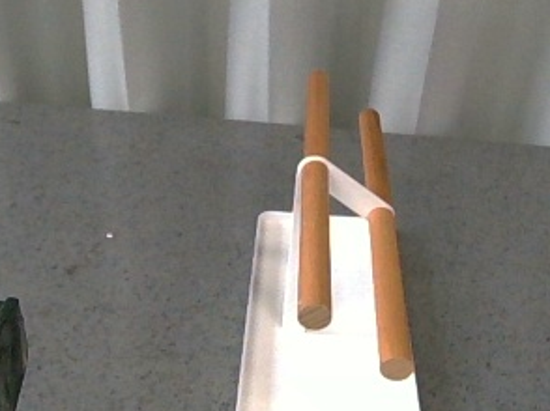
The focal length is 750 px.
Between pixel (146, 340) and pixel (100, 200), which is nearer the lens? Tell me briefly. Pixel (146, 340) is closer to the camera.
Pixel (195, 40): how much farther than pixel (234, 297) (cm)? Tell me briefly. By about 21.5 centimetres.
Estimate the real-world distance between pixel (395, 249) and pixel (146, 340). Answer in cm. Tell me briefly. roughly 17.9 centimetres
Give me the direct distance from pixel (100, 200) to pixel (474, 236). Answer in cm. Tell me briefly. Estimated: 30.8 centimetres.
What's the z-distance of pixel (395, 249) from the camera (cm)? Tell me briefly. Pixel (395, 249) sits about 41.2 centimetres away.
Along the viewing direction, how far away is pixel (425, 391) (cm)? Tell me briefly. I'd say 46.7 centimetres.
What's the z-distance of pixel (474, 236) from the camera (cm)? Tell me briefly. 60.8 centimetres from the camera.
